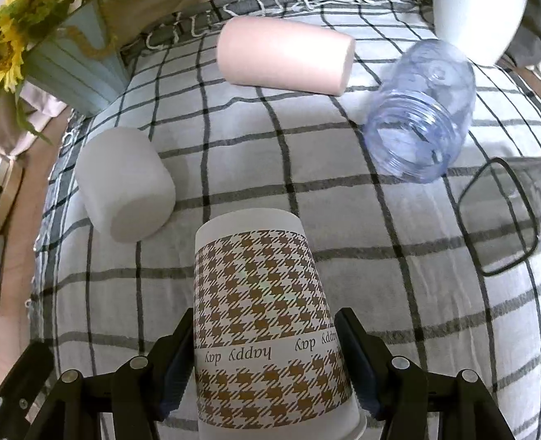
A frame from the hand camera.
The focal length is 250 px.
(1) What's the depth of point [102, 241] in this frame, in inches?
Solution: Around 7.3 inches
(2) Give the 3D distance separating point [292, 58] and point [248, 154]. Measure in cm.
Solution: Around 8.6 centimeters
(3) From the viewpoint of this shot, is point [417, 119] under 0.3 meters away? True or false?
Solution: True
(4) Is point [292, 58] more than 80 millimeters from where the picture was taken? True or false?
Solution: True
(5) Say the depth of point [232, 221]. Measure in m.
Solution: Around 0.097 meters
